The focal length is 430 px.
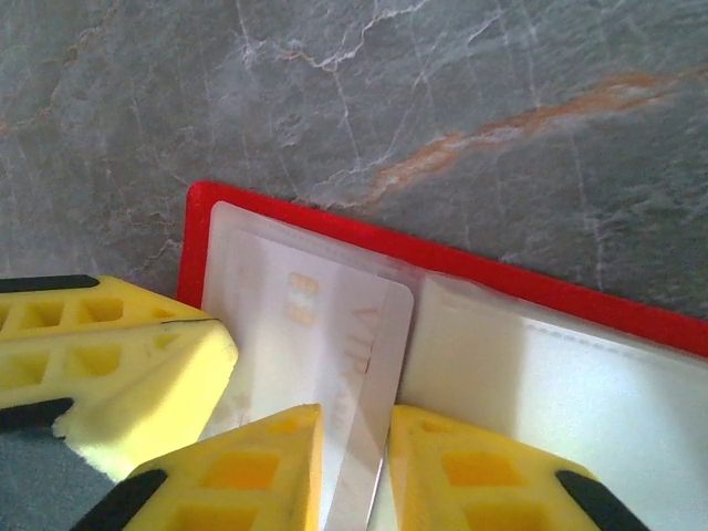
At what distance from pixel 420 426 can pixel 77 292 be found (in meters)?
0.091

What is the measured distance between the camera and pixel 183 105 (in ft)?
0.406

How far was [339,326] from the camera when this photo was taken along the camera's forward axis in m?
0.098

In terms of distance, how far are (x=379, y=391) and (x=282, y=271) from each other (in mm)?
37

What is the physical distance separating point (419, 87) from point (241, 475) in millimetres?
79

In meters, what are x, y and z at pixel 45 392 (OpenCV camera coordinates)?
(-0.060, 0.025, 0.082)

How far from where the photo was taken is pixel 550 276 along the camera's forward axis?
7.8cm

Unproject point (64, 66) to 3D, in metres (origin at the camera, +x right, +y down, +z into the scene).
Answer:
(-0.106, -0.070, 0.154)

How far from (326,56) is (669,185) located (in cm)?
7.2

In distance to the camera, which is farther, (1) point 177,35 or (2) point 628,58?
(1) point 177,35

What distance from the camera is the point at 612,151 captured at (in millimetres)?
70

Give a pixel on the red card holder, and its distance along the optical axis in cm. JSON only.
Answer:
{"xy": [498, 282], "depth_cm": 8.1}

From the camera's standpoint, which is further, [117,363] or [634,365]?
[117,363]

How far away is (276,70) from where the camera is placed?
0.105m

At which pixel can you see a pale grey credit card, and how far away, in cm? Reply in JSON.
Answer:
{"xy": [333, 333], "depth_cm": 9.9}

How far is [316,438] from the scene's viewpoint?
81 millimetres

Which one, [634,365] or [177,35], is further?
[177,35]

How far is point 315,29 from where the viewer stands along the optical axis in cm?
9.7

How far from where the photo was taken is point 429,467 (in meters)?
0.065
